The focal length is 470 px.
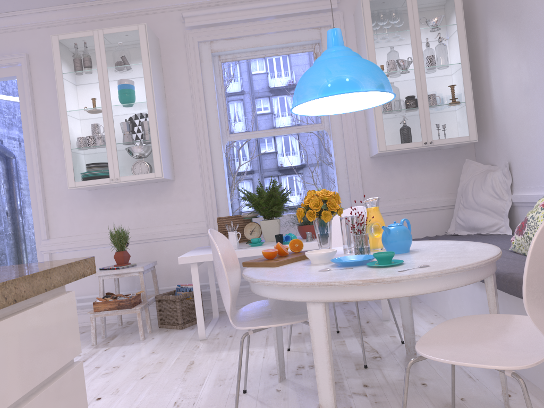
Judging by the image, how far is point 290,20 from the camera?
4290 millimetres

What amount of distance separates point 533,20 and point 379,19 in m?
1.19

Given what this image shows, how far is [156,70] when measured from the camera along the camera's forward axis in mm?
4115

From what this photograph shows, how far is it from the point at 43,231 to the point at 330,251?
10.6ft

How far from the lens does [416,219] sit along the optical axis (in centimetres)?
427

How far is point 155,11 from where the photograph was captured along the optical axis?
4.33 metres

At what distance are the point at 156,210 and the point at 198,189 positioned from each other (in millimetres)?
434

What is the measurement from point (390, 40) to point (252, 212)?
5.96ft

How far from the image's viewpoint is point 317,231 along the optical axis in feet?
7.84

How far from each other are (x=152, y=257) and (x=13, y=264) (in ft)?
6.13

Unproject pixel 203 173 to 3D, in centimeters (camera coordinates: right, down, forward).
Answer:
(-63, -28, 433)

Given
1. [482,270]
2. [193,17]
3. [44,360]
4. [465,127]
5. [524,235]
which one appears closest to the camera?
[44,360]

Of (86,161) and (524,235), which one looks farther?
(86,161)

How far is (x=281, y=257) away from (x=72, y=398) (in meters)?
1.38

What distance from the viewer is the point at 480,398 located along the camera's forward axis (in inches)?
78.8

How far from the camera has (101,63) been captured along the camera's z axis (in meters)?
3.96

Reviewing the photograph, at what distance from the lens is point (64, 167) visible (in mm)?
4374

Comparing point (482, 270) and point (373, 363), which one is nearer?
point (482, 270)

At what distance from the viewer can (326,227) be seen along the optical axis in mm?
2393

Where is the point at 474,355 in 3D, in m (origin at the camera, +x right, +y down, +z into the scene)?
(0.57, 0.43, 1.32)

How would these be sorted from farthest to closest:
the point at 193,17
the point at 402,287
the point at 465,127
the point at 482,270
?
1. the point at 193,17
2. the point at 465,127
3. the point at 482,270
4. the point at 402,287

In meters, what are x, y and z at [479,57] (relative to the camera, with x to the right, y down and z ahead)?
(1.74, -1.23, 3.95)

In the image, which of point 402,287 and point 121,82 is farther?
point 121,82
